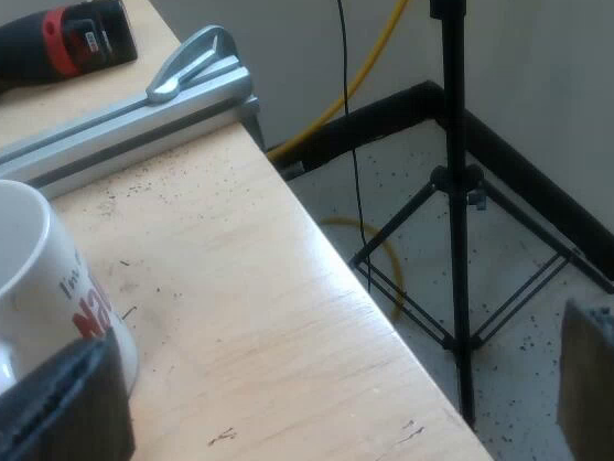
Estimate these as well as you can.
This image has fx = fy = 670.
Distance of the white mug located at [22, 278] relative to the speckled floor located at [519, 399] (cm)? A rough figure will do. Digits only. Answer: 91
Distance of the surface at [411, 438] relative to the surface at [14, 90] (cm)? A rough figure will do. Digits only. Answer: 43
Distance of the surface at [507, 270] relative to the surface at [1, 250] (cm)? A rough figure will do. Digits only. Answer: 102
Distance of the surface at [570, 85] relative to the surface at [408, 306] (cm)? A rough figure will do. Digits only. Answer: 45
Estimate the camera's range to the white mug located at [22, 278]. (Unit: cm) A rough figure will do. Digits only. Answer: 25
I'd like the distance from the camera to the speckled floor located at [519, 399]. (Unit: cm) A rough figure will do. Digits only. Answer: 102
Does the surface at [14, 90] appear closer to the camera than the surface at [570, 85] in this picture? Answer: yes
